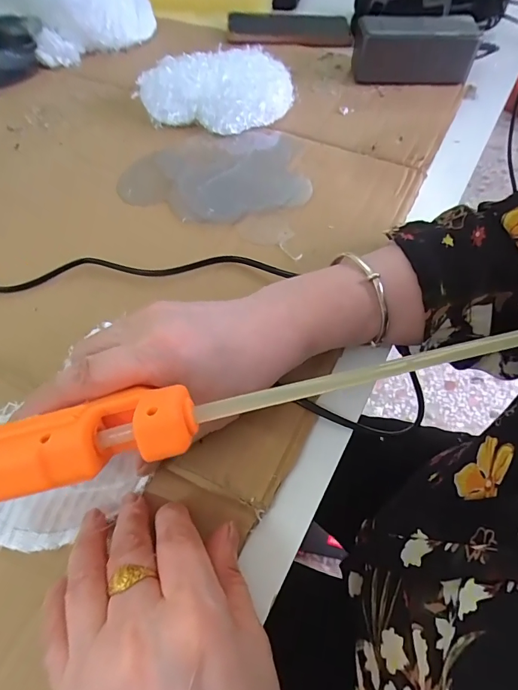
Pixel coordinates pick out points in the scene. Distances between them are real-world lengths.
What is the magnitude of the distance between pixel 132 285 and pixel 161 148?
7.85 inches

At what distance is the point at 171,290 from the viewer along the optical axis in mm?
320

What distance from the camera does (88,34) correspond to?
21.23 inches

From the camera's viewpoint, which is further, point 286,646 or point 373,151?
point 373,151

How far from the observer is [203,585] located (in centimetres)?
16.7

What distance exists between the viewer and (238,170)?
15.65 inches

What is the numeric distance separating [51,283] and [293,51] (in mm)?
462

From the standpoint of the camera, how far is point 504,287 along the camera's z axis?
25.5 centimetres

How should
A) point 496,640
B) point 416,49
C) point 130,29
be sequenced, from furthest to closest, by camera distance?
point 130,29 → point 416,49 → point 496,640

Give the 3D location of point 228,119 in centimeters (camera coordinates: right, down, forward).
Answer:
(-3.1, -22.8, 42.3)

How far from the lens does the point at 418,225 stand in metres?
0.289

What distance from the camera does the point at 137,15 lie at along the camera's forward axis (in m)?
0.560

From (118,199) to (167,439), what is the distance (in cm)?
29.6

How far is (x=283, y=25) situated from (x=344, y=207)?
0.454 metres

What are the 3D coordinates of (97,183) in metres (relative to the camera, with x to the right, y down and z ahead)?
(-0.151, -0.151, 0.391)

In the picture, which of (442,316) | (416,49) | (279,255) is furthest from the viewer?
(416,49)

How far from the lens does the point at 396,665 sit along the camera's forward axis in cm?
24.7

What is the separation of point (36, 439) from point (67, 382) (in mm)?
38

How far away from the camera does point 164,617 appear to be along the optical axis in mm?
155

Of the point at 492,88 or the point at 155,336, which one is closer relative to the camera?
the point at 155,336

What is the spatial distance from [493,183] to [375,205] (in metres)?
1.600

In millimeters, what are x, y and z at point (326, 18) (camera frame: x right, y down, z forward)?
(99, -478, 613)
